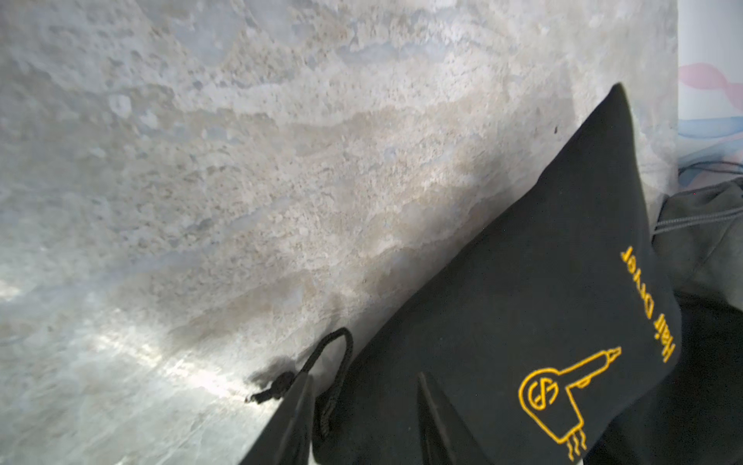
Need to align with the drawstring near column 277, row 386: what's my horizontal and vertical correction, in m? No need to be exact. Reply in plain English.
0.04 meters to the left and 0.02 meters down to line up with the drawstring near column 277, row 386.
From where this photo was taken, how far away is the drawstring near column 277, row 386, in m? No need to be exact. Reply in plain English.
The drawstring near column 277, row 386 sits about 0.12 meters away.
